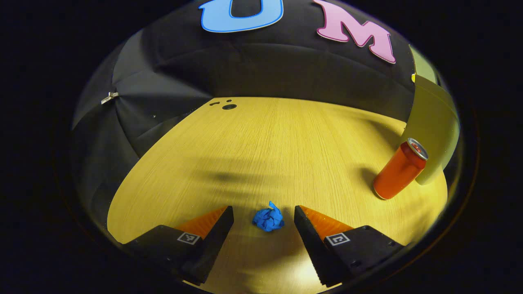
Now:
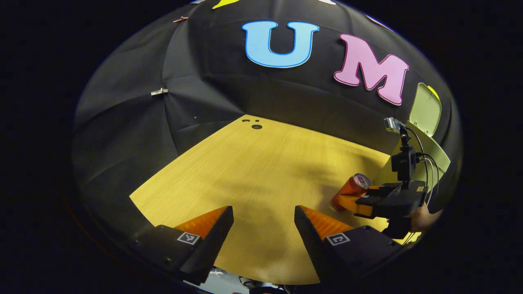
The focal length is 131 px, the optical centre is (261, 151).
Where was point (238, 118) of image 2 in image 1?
[204, 103]
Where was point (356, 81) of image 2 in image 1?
[344, 37]
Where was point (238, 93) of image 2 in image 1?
[198, 73]
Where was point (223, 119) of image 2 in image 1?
[188, 110]
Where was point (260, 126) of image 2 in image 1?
[234, 105]
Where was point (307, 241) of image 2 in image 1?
on the gripper
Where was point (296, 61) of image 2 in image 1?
[267, 20]
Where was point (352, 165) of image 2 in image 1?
[368, 133]
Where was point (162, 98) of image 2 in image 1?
[113, 104]
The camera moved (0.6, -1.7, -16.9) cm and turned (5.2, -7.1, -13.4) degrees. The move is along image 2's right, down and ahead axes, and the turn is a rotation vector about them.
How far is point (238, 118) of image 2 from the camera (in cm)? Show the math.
Same point in image 1: (204, 103)
Lens distortion: too large to triangulate
Depth by eye ≈ 75.3 cm
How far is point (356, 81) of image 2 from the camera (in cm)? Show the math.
Same point in image 1: (344, 37)
Lens distortion: too large to triangulate
Depth by eye ≈ 35.5 cm
